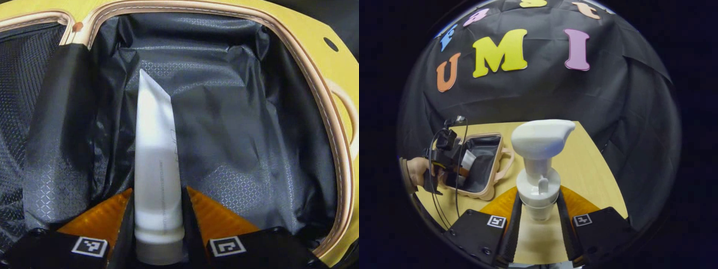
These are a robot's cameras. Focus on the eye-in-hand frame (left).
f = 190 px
Q: Is the spot at (x=317, y=117) more than 7 centimeters from where the picture was taken?
A: yes
Q: Is the spot at (x=199, y=63) more than 50 centimeters from where the picture was taken?
A: no
Q: Is the spot at (x=115, y=113) more than 40 centimeters from where the picture was taken?
A: no
Q: Is the spot at (x=194, y=147) more than 34 centimeters from where the picture was taken?
A: no
Q: Is the spot at (x=227, y=11) more than 9 centimeters from where the picture was taken?
A: yes
